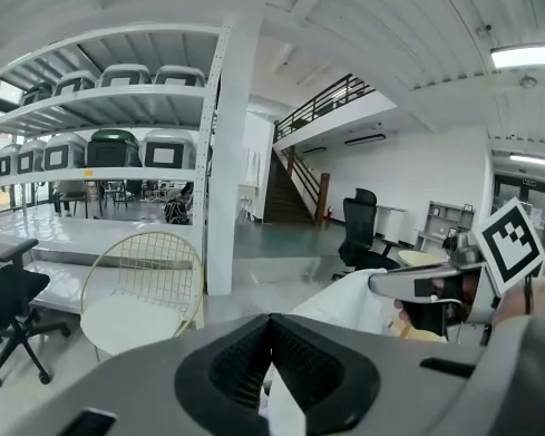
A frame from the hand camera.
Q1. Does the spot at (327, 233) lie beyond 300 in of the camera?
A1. No

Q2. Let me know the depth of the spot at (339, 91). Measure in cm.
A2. 373.6 cm

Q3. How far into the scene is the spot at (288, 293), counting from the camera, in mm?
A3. 1572 mm

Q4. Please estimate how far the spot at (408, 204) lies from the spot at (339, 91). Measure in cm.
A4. 326.8 cm

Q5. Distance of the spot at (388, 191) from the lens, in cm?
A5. 349.9 cm

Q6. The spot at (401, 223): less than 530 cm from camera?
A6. Yes

